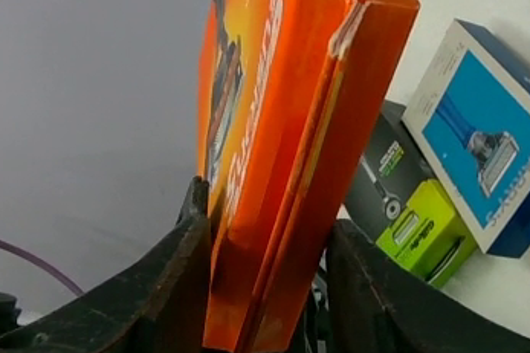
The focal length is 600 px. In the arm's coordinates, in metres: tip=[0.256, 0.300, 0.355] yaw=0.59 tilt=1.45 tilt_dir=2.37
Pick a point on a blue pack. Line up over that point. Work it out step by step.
Blue pack: pixel (504, 145)
Spot straight below the gripper: right of the image
Offset right in the image ≈ -0.136 m
Offset up in the image ≈ 0.150 m
Image right, in the arm's axes = (cos(yaw), sin(yaw)) = (cos(0.59), sin(0.59)) = (0.831, 0.556)
Image up, in the arm's axes = (-sin(yaw), cos(yaw)) = (-0.556, 0.831)
Move = offset right * image right + offset up * image up = -0.136 * (0.831, 0.556) + 0.150 * (-0.556, 0.831) = (-0.196, 0.049) m
Target = tip + move = (0.256, 0.300) + (-0.196, 0.049) = (0.060, 0.349) m
Length of the move = sqrt((-0.196)^2 + 0.049^2) = 0.202 m
Lined up before moving (within 0.02 m)? 0.202 >= 0.02, so no
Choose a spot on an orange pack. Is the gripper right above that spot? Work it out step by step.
Orange pack: pixel (310, 17)
Spot straight below the gripper: right of the image
Offset right in the image ≈ 0.057 m (as if seen from straight overhead; perspective puts the point's pixel left of the landing spot)
Offset up in the image ≈ 0.015 m
Image right, in the arm's axes = (cos(yaw), sin(yaw)) = (cos(0.59), sin(0.59)) = (0.831, 0.556)
Image up, in the arm's axes = (-sin(yaw), cos(yaw)) = (-0.556, 0.831)
Move = offset right * image right + offset up * image up = 0.057 * (0.831, 0.556) + 0.015 * (-0.556, 0.831) = (0.039, 0.044) m
Target = tip + move = (0.256, 0.300) + (0.039, 0.044) = (0.295, 0.344) m
Length of the move = sqrt(0.039^2 + 0.044^2) = 0.059 m
Lined up (within 0.02 m)? 0.059 >= 0.02, so no
